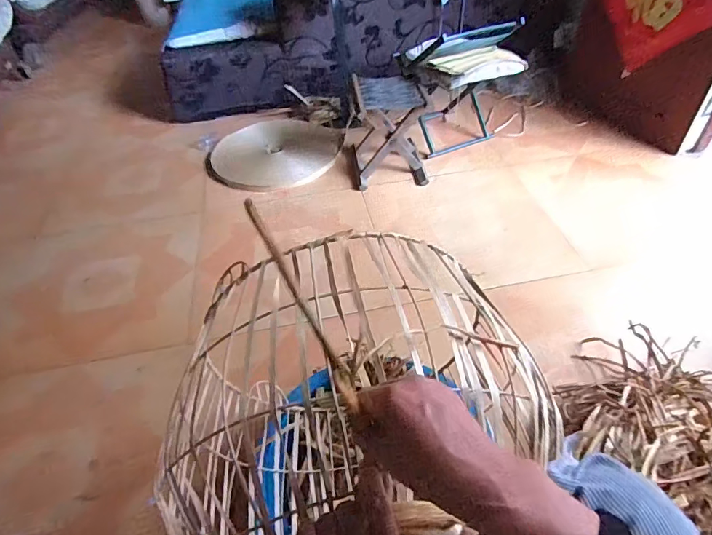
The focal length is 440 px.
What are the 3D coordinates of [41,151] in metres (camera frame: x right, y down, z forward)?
(-1.415, -0.523, 1.978)

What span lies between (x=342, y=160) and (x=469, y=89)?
0.623 meters

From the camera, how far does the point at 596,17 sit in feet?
5.856

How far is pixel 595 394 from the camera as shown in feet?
3.055

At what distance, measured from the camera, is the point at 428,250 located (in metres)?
0.635

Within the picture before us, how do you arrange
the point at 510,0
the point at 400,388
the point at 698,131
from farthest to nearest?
the point at 510,0
the point at 698,131
the point at 400,388

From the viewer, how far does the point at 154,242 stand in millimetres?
1455

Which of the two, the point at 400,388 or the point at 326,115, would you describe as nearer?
the point at 400,388

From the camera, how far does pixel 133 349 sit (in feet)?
4.112

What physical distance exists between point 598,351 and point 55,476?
1.322m

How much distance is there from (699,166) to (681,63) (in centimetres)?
39.4

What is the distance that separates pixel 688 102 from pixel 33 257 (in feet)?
7.898

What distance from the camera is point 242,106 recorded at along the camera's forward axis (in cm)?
200.2

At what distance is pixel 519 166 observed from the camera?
1795mm

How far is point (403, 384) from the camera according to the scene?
0.362 meters

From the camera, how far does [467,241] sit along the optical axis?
1486mm

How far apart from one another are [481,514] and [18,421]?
4.130 ft

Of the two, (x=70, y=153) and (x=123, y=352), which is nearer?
(x=123, y=352)

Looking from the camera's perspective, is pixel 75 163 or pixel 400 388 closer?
pixel 400 388

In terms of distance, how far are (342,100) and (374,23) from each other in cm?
35.8

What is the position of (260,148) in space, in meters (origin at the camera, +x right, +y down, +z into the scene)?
(-0.402, -0.503, 1.838)

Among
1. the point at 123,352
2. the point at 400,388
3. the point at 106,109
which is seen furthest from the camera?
the point at 106,109

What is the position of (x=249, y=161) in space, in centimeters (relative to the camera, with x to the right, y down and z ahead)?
(-43.0, -43.4, 178.1)
